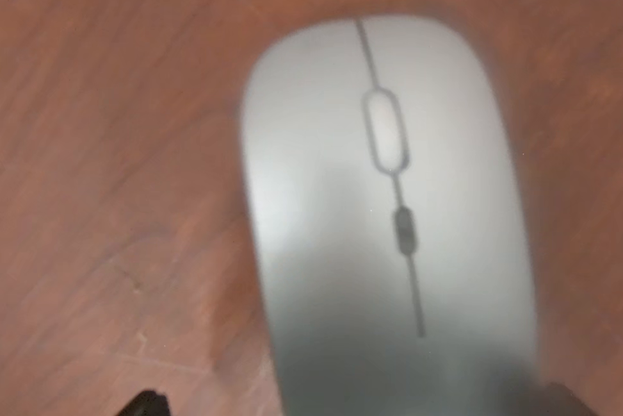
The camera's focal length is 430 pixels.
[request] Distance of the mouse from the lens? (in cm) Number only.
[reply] 8.1
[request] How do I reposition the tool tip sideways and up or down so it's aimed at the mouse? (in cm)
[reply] 0.6 right / 4.0 up
